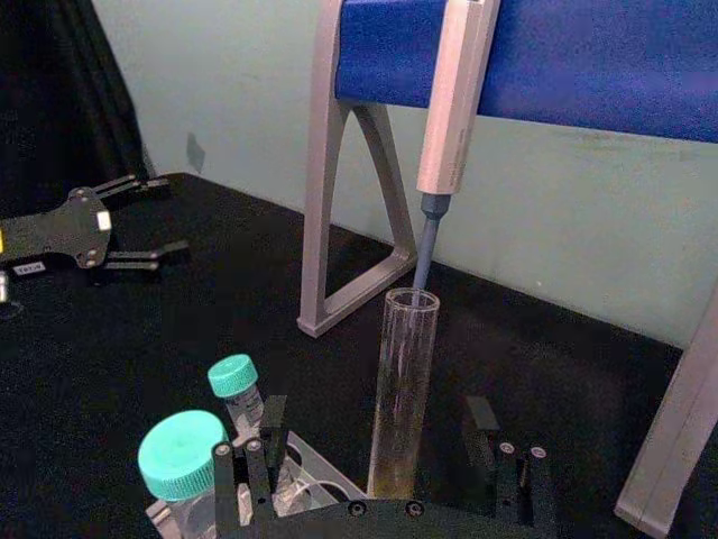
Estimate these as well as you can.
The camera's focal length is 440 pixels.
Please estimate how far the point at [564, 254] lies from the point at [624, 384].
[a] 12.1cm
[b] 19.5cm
[a] 12.1cm
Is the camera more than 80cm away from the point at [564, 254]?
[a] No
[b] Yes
[a] No
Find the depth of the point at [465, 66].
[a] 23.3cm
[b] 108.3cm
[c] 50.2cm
[a] 23.3cm
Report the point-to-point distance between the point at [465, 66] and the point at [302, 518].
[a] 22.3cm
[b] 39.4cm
[a] 22.3cm
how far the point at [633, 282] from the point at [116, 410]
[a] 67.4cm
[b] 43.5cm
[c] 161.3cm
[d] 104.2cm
[b] 43.5cm
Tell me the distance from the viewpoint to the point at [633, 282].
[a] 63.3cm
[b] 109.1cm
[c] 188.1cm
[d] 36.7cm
[d] 36.7cm
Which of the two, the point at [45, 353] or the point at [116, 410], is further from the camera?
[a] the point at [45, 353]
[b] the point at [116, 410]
[a] the point at [45, 353]
